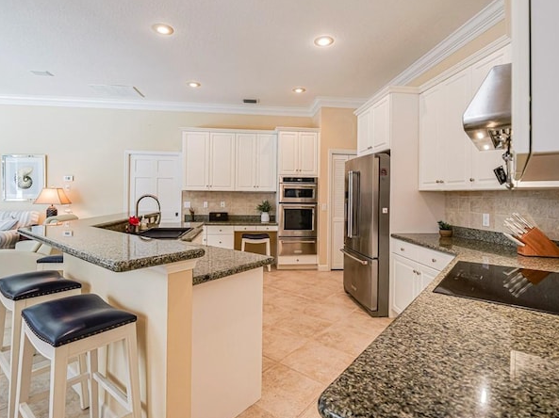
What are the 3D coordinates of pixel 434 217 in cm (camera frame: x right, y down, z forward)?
(166, 8, 311)

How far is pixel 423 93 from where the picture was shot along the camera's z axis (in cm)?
293

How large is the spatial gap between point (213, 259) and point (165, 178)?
416cm

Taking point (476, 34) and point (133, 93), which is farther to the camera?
point (133, 93)

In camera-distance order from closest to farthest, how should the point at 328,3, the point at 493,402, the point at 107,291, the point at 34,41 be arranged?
1. the point at 493,402
2. the point at 107,291
3. the point at 328,3
4. the point at 34,41

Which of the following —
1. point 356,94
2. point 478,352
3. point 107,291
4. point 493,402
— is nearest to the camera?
point 493,402

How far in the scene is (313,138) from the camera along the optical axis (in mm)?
5007

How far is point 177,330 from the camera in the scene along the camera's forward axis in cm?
128

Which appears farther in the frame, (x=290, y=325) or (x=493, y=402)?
(x=290, y=325)

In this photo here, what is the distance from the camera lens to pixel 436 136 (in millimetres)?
2754

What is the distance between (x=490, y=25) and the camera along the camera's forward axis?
8.32 feet

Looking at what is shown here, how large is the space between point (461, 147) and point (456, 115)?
0.97 ft

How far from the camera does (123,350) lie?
5.00 feet

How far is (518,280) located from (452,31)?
2631 mm

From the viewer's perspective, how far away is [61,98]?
16.6 feet

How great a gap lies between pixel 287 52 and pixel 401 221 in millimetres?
2293

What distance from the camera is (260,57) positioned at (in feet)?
11.4

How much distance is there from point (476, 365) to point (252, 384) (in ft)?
4.79

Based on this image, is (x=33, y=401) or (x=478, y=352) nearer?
(x=478, y=352)

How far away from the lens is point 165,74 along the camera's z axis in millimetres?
4029

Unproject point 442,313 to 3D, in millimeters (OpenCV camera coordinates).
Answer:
(544, 349, 966)

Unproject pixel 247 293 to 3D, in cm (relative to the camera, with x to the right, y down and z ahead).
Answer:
(-18, 48, 168)

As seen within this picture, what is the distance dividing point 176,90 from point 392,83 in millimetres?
3307
